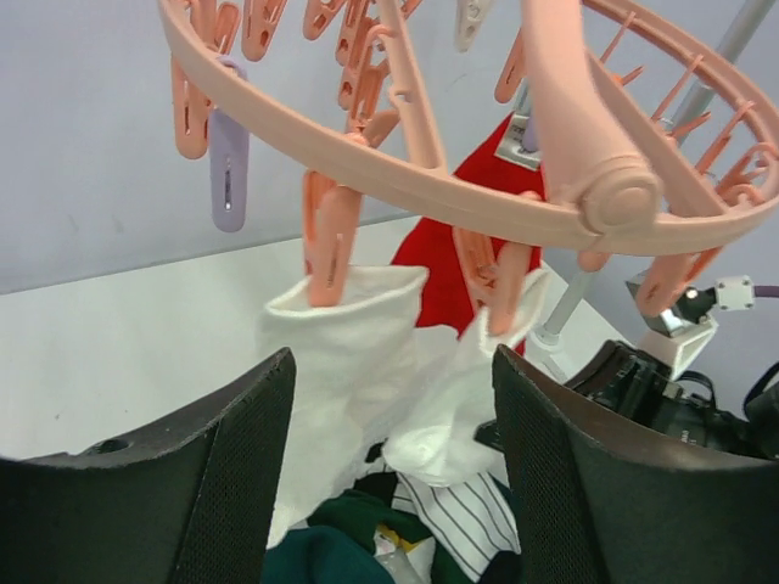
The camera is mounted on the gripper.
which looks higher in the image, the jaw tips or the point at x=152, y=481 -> The jaw tips.
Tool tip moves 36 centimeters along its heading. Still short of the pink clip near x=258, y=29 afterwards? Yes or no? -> No.
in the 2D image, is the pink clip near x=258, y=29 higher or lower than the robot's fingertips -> Higher.
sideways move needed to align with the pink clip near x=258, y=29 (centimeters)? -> Left 8.6 centimeters.
